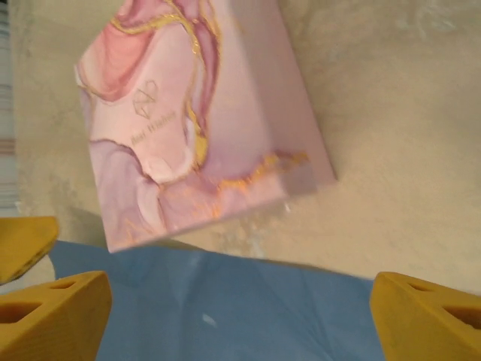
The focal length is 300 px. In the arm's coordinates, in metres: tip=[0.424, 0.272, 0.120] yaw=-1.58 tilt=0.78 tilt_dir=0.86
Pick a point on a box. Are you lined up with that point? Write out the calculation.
Box: pixel (204, 135)
Where the gripper would land, going straight down: (348, 235)
Error right in the image ~ -0.047 m
Error up in the image ~ 0.056 m
Image right, in the arm's axes = (cos(yaw), sin(yaw)) = (cos(-1.58), sin(-1.58)) = (-0.009, -1.000)
Image up, in the arm's axes = (-sin(yaw), cos(yaw)) = (1.000, -0.009)
Move = error right * image right + error up * image up = -0.047 * (-0.009, -1.000) + 0.056 * (1.000, -0.009) = (0.056, 0.046) m
Target = tip + move = (0.424, 0.272) + (0.056, 0.046) = (0.480, 0.318) m
Distance to move = sqrt(0.056**2 + 0.046**2) = 0.072 m
Lined up (within 0.02 m)? 0.072 >= 0.02, so no
